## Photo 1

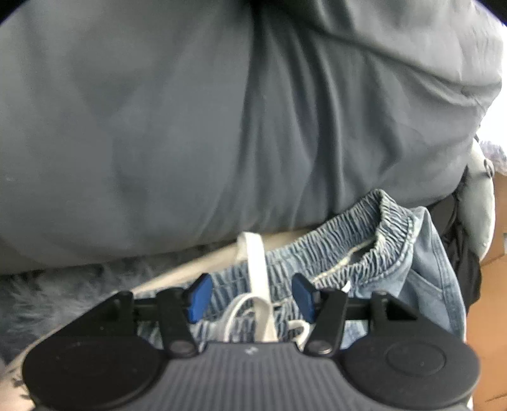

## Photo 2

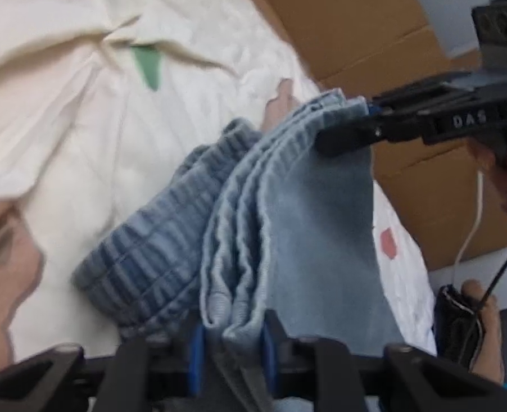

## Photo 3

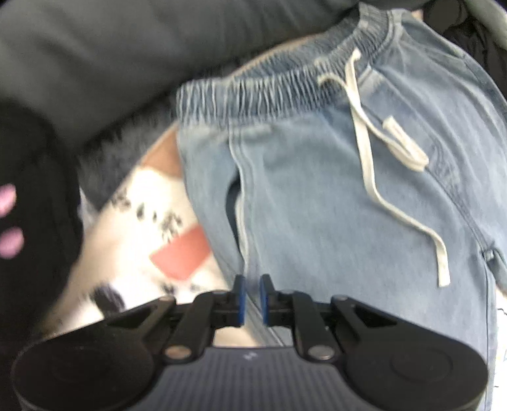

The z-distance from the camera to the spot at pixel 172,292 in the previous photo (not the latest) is 18.1 cm.
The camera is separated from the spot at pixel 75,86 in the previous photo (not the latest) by 22.0 cm.
